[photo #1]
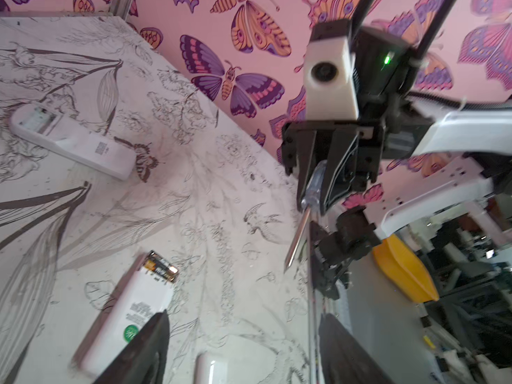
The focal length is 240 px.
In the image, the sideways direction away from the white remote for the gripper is right.
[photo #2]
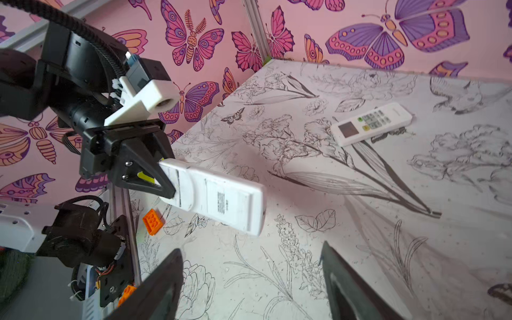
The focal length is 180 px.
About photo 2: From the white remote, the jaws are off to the left as seen in the photo.
